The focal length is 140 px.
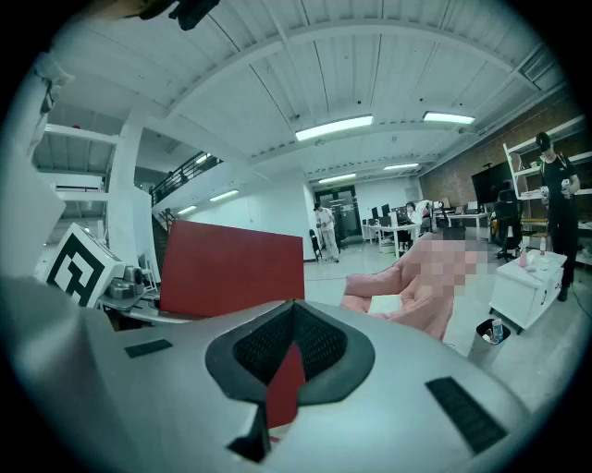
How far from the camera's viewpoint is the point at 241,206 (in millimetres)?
4326

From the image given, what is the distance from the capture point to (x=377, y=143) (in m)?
2.81

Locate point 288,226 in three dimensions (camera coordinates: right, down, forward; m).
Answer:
(-0.222, -0.231, 4.011)

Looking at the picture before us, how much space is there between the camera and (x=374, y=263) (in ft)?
8.98

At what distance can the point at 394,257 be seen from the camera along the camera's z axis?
276.4cm

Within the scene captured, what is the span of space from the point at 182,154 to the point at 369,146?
5.21 metres

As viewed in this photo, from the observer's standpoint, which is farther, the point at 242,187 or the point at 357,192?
the point at 357,192

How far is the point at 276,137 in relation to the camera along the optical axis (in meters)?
2.38

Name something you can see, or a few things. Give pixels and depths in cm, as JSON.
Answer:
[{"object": "chair", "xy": [369, 294], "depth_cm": 86.8}]

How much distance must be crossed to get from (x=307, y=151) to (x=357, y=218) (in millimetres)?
3044

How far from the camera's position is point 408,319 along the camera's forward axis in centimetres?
35.7

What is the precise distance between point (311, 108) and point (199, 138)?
1.84 meters

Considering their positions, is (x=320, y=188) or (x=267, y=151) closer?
(x=267, y=151)

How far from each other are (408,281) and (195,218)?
20.579ft

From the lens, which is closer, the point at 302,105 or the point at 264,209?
the point at 302,105

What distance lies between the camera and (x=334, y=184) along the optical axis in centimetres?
489.2

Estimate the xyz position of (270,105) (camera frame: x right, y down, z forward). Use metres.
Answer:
(-0.369, -1.890, 1.594)

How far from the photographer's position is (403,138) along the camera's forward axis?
8.165ft
